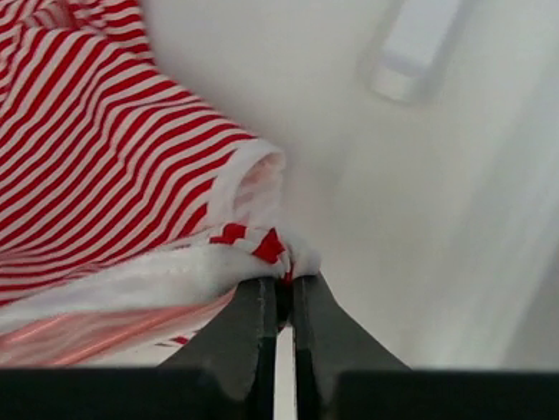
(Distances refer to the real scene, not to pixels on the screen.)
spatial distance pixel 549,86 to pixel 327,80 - 12.3 cm
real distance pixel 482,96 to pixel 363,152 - 7.3 cm
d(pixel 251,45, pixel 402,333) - 18.7 cm
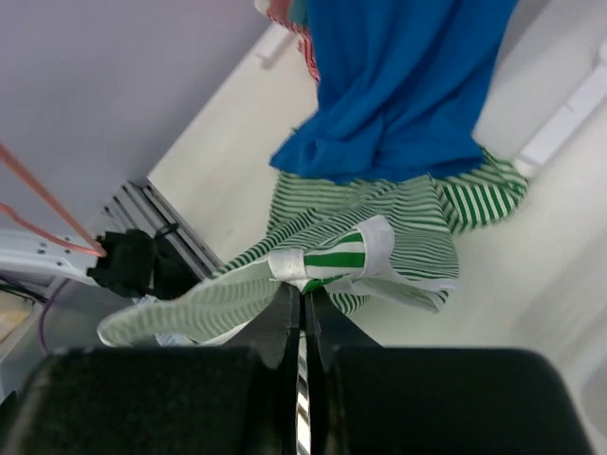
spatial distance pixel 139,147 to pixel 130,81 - 13.7 cm
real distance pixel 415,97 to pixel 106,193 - 65.1 cm
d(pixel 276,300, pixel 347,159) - 42.6 cm
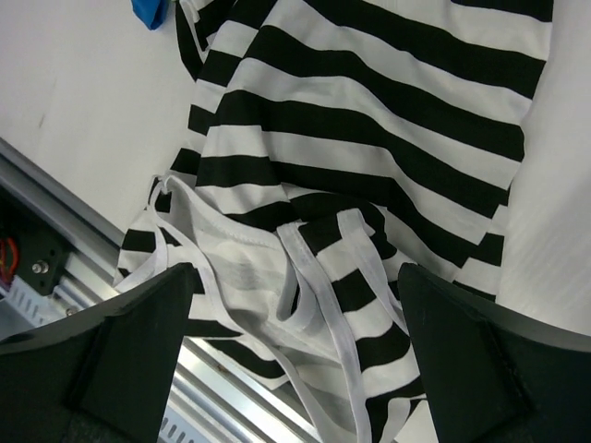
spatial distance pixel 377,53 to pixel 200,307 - 21.4 cm
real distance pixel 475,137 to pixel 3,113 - 42.6 cm
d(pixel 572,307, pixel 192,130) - 28.4 cm
